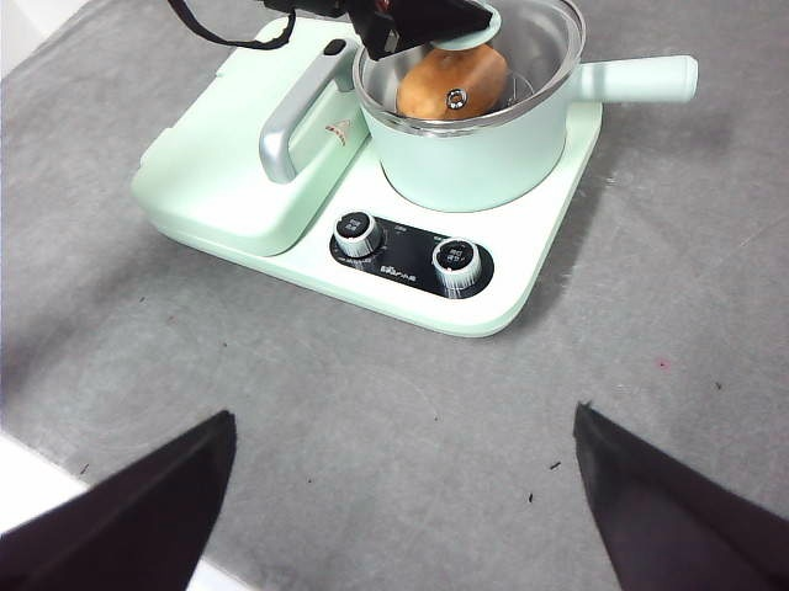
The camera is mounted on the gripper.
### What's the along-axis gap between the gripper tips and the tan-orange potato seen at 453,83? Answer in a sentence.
Counting only the direction the gripper points, the tan-orange potato seen at 453,83 is ahead of the jaw tips by 0.310 m.

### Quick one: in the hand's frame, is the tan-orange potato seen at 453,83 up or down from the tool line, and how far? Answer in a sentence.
In the gripper frame, the vertical correction needed to align with the tan-orange potato seen at 453,83 is 0.069 m up.

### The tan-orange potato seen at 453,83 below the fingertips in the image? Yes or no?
No.

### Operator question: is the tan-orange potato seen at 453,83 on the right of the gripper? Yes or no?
Yes

